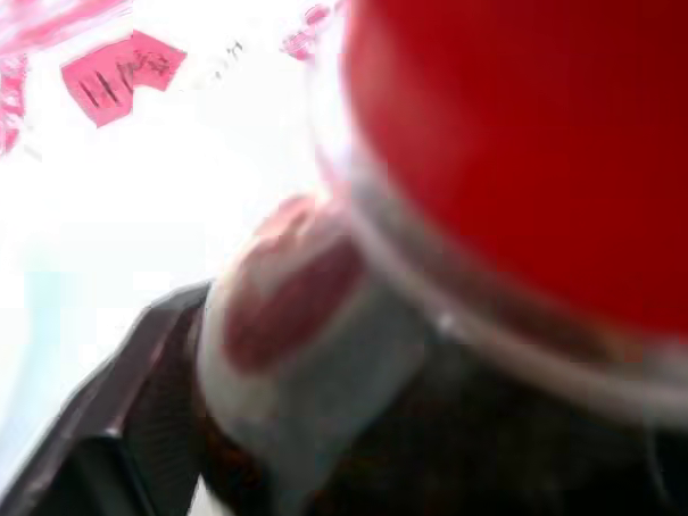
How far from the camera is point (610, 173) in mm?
99

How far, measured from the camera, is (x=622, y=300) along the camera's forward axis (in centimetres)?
9.1

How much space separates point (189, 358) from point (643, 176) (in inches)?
3.90

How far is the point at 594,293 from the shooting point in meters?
0.09

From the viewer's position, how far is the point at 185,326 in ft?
0.23

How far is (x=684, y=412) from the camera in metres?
0.08

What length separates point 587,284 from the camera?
0.09 metres

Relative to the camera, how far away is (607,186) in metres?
0.10

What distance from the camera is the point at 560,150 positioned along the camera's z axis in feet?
0.33

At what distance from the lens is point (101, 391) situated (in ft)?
0.20

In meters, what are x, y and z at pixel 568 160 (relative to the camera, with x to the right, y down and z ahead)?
(0.051, -0.022, 0.101)

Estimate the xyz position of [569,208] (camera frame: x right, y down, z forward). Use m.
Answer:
(0.049, -0.011, 0.097)

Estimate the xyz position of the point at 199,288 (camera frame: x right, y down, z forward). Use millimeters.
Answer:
(-24, 5, 75)
